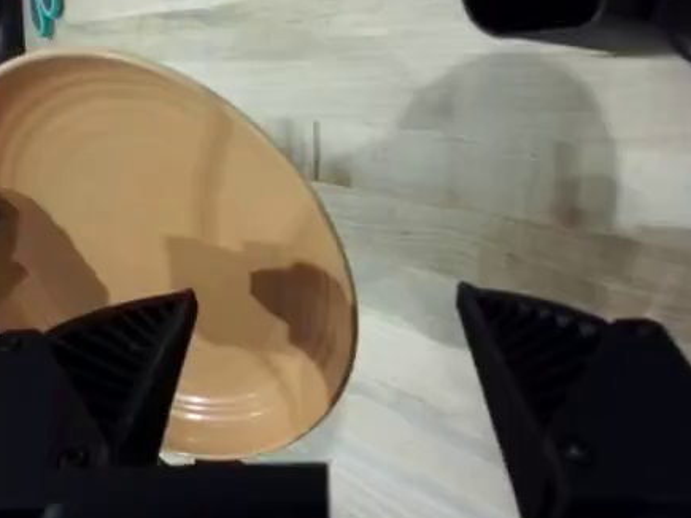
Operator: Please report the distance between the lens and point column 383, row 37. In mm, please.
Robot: 391 millimetres.
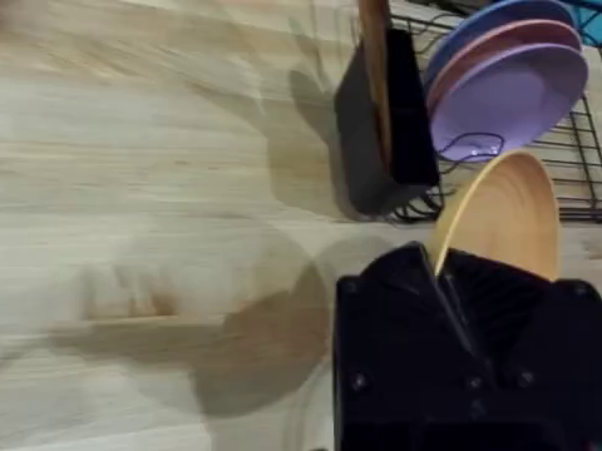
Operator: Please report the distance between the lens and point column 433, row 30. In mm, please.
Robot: 624 millimetres.
